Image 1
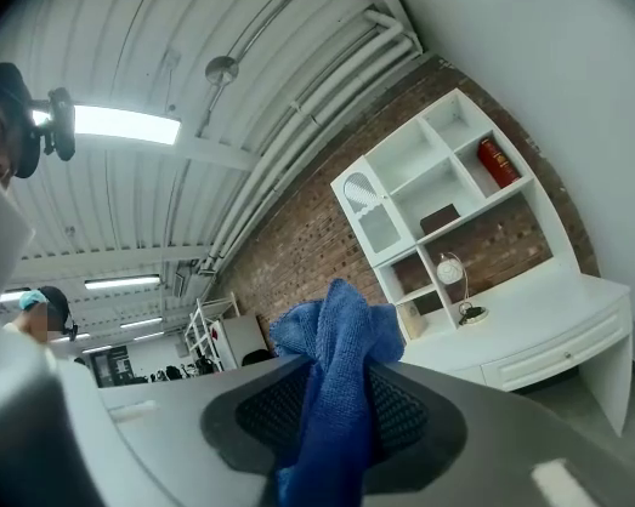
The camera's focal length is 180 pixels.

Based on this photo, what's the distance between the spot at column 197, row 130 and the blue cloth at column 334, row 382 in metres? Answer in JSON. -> {"estimate_m": 2.119}
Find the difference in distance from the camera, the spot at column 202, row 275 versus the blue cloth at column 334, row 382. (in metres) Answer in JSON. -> {"estimate_m": 3.214}
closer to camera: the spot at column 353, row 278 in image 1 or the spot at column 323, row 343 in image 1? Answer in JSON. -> {"estimate": "spot at column 323, row 343 in image 1"}
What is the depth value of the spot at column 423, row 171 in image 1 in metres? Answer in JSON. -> {"estimate_m": 0.872}
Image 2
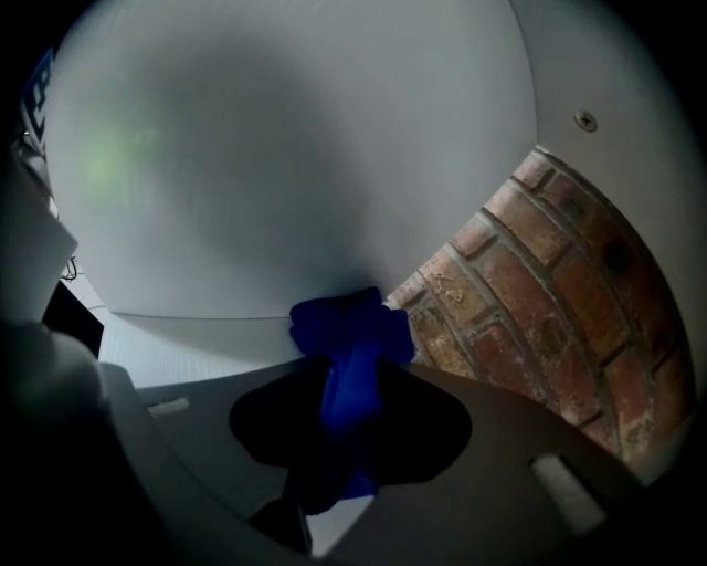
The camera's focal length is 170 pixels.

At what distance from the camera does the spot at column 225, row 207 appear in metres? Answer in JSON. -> {"estimate_m": 0.049}
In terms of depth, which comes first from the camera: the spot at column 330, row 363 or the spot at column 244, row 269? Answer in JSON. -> {"estimate": "spot at column 244, row 269"}
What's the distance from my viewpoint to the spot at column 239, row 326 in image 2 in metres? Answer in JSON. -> {"estimate_m": 0.100}
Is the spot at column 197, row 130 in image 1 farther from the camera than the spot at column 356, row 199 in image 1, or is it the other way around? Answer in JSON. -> {"estimate": "spot at column 197, row 130 in image 1"}
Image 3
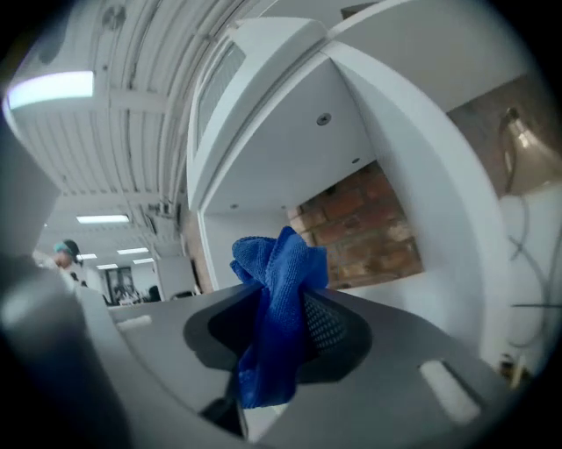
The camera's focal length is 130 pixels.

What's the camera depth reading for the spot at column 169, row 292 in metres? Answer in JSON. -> {"estimate_m": 1.448}
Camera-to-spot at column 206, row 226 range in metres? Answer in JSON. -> {"estimate_m": 0.212}
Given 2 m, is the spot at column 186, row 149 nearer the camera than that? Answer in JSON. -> {"estimate": true}
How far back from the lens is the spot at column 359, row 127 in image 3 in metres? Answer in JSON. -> {"estimate_m": 0.122}
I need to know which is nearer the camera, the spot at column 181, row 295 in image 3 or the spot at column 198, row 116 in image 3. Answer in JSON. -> {"estimate": "spot at column 198, row 116 in image 3"}
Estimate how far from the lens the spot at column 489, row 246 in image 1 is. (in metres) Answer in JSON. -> {"estimate_m": 0.858}
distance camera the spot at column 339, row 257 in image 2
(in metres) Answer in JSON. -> {"estimate_m": 0.098}
